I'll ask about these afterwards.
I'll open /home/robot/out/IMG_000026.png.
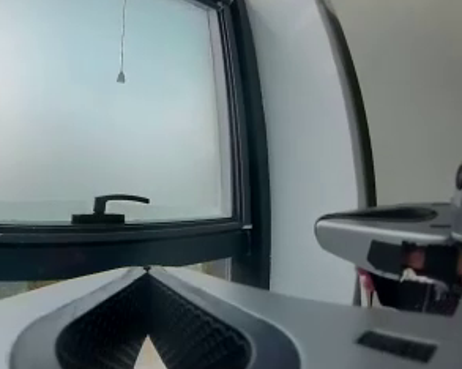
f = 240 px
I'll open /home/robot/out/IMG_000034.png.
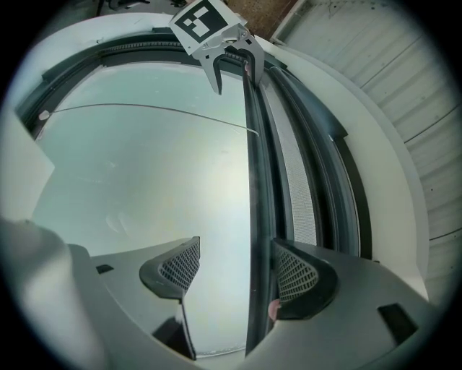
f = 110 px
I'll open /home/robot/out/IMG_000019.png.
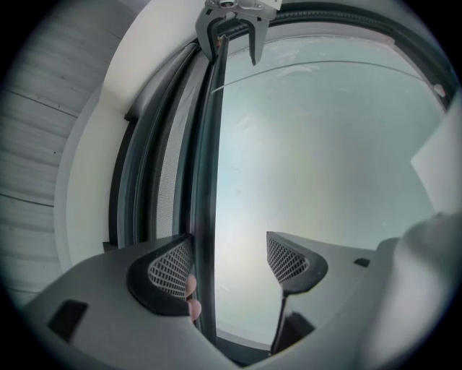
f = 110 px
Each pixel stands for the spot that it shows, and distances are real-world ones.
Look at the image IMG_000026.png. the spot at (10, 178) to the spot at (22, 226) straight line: 108 millimetres
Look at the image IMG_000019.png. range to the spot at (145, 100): 448 millimetres
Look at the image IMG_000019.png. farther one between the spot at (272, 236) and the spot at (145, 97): the spot at (145, 97)
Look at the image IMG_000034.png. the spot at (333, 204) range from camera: 116 millimetres
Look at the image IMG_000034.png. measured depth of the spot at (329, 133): 569 millimetres
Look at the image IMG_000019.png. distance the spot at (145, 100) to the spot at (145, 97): 20 millimetres
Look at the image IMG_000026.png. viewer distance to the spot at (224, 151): 739 millimetres
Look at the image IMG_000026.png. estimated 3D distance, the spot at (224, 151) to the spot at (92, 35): 510 millimetres
